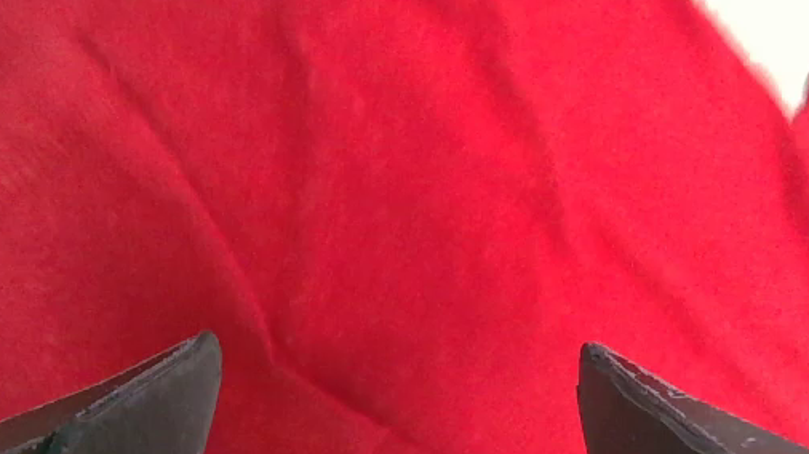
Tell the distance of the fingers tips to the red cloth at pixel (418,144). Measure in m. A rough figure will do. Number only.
0.12
